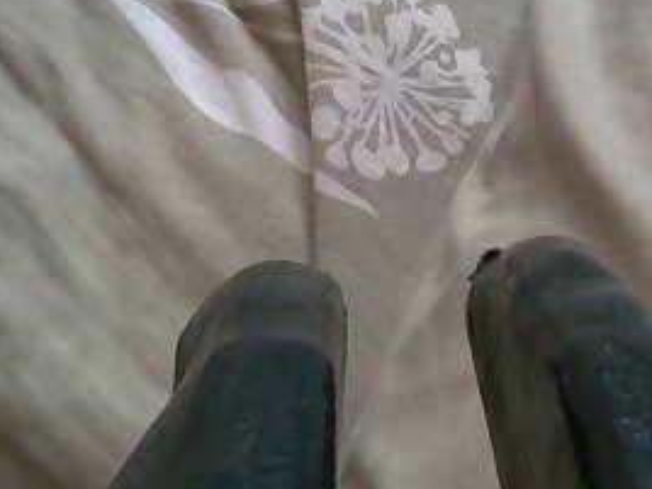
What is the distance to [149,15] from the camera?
0.26m

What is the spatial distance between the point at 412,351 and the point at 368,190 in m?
0.06

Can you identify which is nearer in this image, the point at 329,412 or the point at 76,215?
the point at 329,412

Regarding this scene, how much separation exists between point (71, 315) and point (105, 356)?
0.01 m

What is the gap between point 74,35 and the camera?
0.858 feet

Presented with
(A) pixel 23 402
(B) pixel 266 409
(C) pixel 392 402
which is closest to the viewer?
(B) pixel 266 409

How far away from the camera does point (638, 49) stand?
0.19 meters

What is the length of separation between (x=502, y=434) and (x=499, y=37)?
0.18m

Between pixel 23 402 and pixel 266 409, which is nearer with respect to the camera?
pixel 266 409

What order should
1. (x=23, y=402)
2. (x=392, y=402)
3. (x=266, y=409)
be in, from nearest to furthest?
(x=266, y=409)
(x=392, y=402)
(x=23, y=402)

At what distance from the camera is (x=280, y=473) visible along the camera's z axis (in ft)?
0.20

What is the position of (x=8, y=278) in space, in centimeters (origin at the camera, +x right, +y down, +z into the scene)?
(-8.0, 0.9, 24.8)

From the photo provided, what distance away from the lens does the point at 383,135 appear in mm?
252

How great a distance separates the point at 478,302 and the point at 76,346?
161mm

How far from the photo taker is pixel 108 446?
0.802 ft

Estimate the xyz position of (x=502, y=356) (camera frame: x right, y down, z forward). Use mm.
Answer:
(16, 10, 89)

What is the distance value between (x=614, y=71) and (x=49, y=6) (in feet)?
0.50

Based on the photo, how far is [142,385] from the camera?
0.809 feet

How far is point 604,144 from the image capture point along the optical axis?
0.18 metres

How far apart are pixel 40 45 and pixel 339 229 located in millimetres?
94

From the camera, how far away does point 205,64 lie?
0.26 m

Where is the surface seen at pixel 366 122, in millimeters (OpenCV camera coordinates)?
(10, -31, 252)

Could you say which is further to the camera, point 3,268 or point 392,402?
point 3,268
